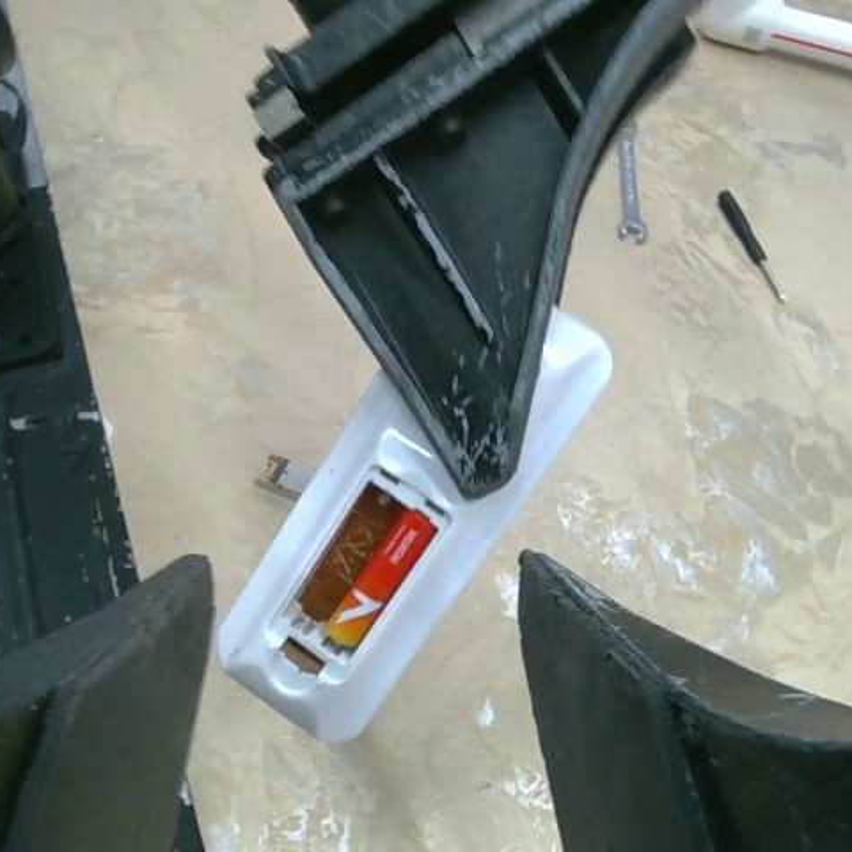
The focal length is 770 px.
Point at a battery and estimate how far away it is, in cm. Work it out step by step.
Location: (412, 531)
Edge pixels: (335, 644), (424, 515)
Size in pixels = √((424 - 335)² + (644 - 515)²) = 157 px
Real size ≈ 4.2 cm
Depth = focal length · real size / size in pixels = 770 · 4.2 / 157 = 20.6 cm
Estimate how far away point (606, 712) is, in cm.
9.2
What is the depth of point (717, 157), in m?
0.46
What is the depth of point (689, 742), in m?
0.07
